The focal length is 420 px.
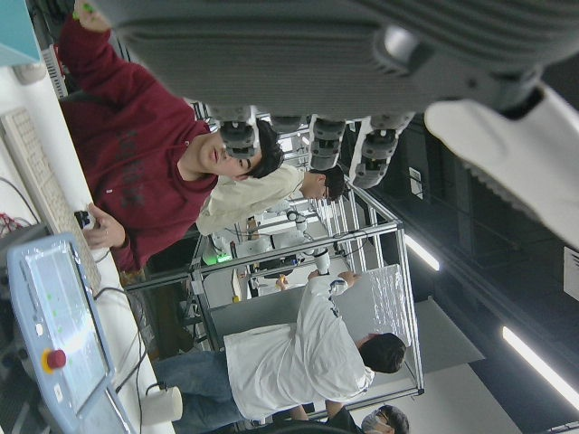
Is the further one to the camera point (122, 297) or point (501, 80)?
point (122, 297)

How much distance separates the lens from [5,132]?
74.8 cm

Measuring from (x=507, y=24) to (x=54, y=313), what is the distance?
765mm

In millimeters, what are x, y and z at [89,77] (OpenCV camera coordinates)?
(-585, -400, 1210)

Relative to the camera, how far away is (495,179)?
114 millimetres

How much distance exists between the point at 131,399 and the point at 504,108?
118.8 centimetres

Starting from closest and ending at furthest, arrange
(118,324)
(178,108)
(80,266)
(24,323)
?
1. (24,323)
2. (80,266)
3. (118,324)
4. (178,108)

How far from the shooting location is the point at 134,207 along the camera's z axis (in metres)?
1.299

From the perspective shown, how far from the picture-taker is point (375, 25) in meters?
0.077

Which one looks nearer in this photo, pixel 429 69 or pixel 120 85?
pixel 429 69

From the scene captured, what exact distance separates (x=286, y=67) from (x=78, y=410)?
76.5 cm

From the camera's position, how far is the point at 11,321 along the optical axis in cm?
63.5

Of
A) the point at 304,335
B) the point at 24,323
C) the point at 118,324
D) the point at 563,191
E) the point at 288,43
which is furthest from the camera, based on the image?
the point at 304,335

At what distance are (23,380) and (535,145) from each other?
76.5 cm

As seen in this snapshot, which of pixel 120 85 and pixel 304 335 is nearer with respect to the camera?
pixel 120 85

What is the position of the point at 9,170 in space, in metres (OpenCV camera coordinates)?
(-0.511, -0.081, 0.757)

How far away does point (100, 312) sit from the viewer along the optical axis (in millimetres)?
1012

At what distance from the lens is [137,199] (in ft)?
4.249

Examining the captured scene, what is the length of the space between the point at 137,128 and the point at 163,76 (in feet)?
4.198

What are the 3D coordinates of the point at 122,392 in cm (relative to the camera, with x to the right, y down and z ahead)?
(-41.2, 43.6, 102.3)

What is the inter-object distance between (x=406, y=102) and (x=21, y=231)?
0.783 metres

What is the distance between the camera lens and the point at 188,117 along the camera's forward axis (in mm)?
1367

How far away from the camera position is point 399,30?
0.258 ft
